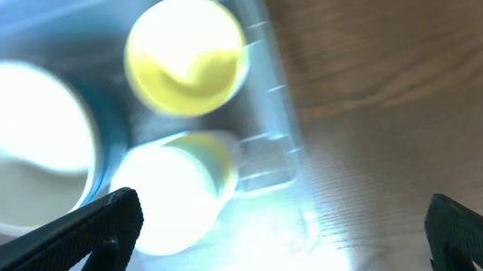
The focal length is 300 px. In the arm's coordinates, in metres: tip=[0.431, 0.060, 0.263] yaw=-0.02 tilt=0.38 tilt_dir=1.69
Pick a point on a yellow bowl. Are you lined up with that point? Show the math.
Yellow bowl: pixel (186, 62)
Going straight down, the gripper lands at: (293, 125)
Error right in the picture ≈ -0.123 m
Error up in the picture ≈ 0.075 m
Picture right, in the arm's axes = (cos(yaw), sin(yaw)) = (cos(-0.02), sin(-0.02)) = (1.000, -0.020)
Picture up, in the arm's axes = (-sin(yaw), cos(yaw)) = (0.020, 1.000)
Move = error right * picture right + error up * picture up = -0.123 * (1.000, -0.020) + 0.075 * (0.020, 1.000) = (-0.121, 0.077) m
New position = tip + move = (0.431, 0.060) + (-0.121, 0.077) = (0.310, 0.137) m
Distance to move = sqrt((-0.121)^2 + 0.077^2) = 0.143 m
Lined up (within 0.02 m)? 0.143 >= 0.02, so no
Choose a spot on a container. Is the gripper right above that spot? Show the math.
Container: pixel (62, 16)
Going straight down, the gripper lands at: (293, 125)
Error right in the picture ≈ -0.290 m
Error up in the picture ≈ 0.134 m
Picture right, in the arm's axes = (cos(yaw), sin(yaw)) = (cos(-0.02), sin(-0.02)) = (1.000, -0.020)
Picture up, in the arm's axes = (-sin(yaw), cos(yaw)) = (0.020, 1.000)
Move = error right * picture right + error up * picture up = -0.290 * (1.000, -0.020) + 0.134 * (0.020, 1.000) = (-0.287, 0.140) m
New position = tip + move = (0.431, 0.060) + (-0.287, 0.140) = (0.144, 0.200) m
Distance to move = sqrt((-0.287)^2 + 0.140^2) = 0.319 m
Lined up (within 0.02 m)? 0.319 >= 0.02, so no
